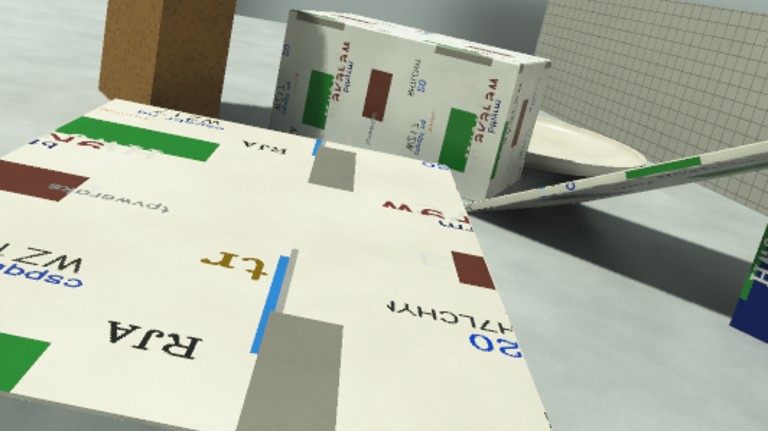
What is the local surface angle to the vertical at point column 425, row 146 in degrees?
0

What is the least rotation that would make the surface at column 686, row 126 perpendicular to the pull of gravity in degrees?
90

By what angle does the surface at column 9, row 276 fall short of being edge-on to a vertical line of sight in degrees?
90

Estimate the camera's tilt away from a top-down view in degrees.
72

